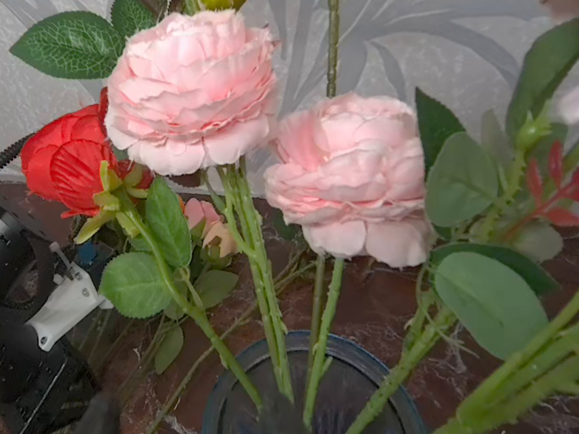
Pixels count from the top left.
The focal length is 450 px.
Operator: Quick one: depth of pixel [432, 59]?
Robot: 23 inches
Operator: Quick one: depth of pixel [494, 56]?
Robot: 23 inches
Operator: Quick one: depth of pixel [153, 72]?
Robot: 6 inches
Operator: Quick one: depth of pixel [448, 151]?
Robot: 7 inches
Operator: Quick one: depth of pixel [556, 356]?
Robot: 7 inches
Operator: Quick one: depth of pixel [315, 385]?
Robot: 10 inches
